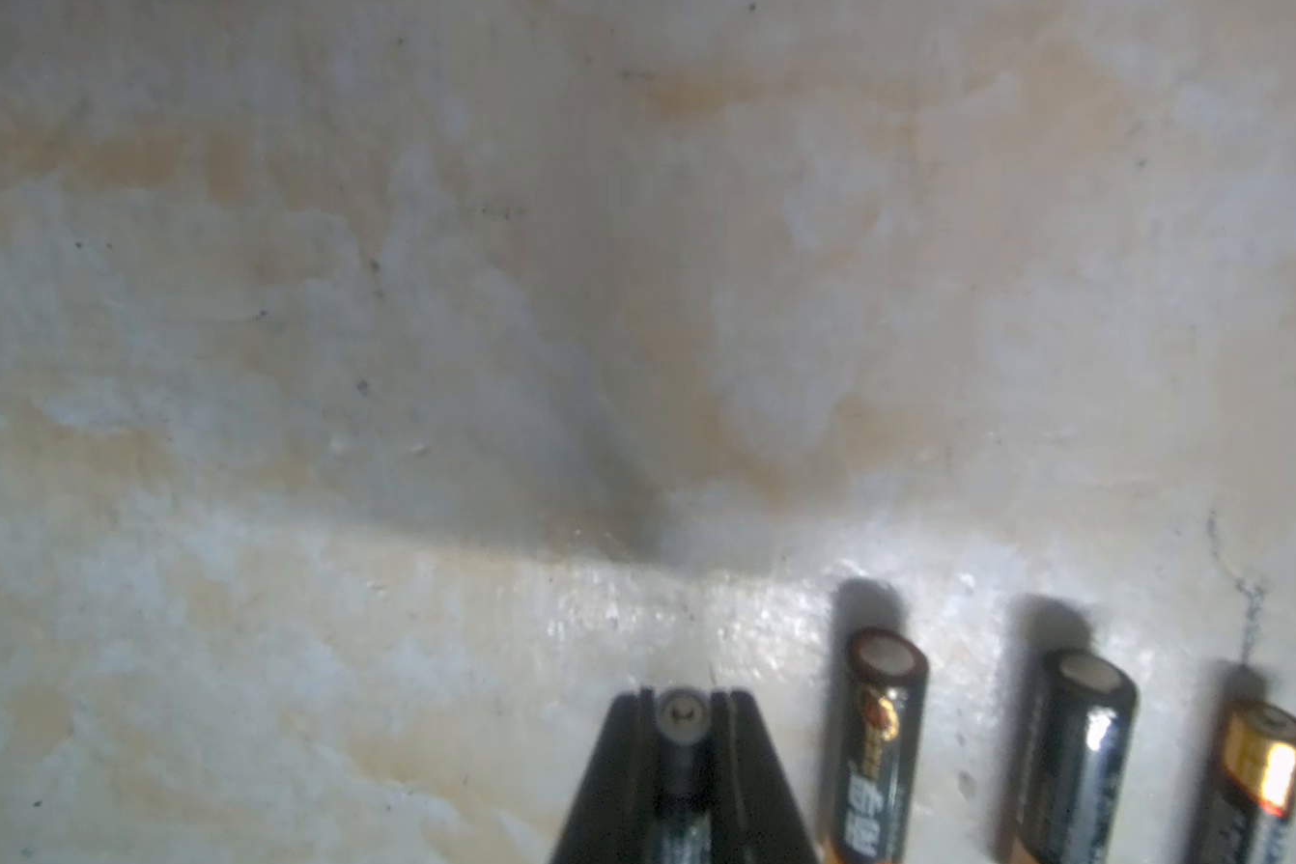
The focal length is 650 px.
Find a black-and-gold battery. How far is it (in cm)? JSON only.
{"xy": [887, 664], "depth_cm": 10.6}
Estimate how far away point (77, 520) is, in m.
0.12
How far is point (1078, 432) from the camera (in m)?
0.11
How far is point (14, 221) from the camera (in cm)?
11.4
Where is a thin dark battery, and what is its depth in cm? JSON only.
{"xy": [1247, 818], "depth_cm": 10.8}
